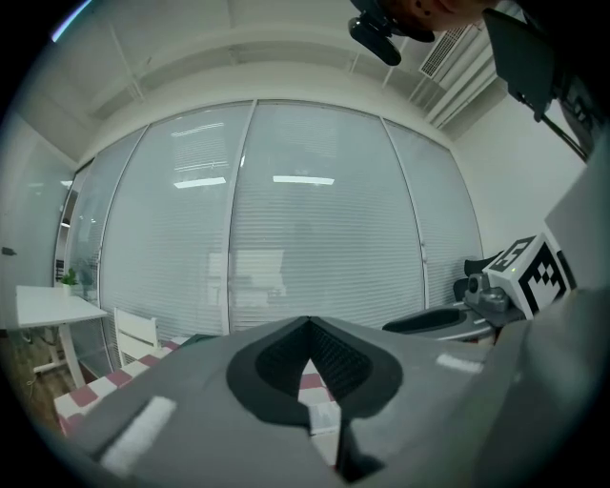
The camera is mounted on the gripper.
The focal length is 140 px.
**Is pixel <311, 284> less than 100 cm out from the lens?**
Yes

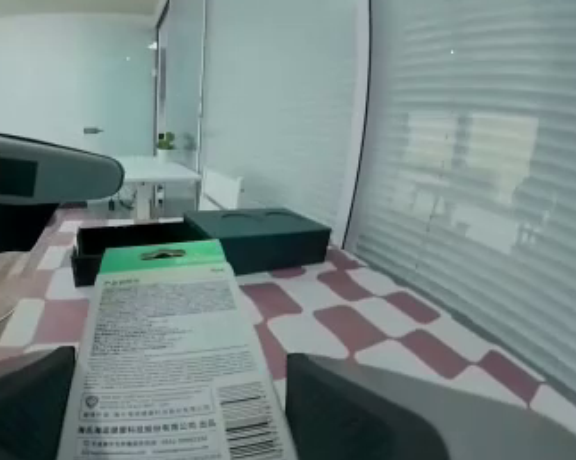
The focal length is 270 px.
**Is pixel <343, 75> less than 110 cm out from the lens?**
Yes

